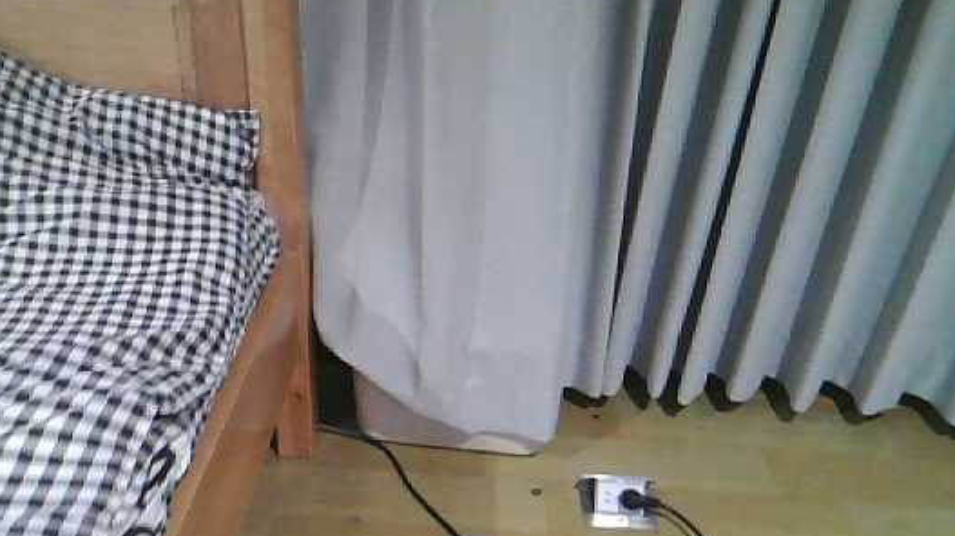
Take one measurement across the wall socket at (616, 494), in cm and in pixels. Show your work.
Physical size ≈ 8.9 cm
Opposite edges: (616, 475), (616, 527)
Apparent size = 527 - 475 = 52 px
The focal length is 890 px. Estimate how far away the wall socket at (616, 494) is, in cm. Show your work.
Depth = focal length * physical size / apparent size = 890 * 8.9 / 52 = 152.3 cm
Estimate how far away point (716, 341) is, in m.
1.580
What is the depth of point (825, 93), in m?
1.358
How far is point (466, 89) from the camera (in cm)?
124.9
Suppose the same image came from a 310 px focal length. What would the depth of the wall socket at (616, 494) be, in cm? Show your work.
Depth = focal length * physical size / apparent size = 310 * 8.9 / 52 = 53.1 cm
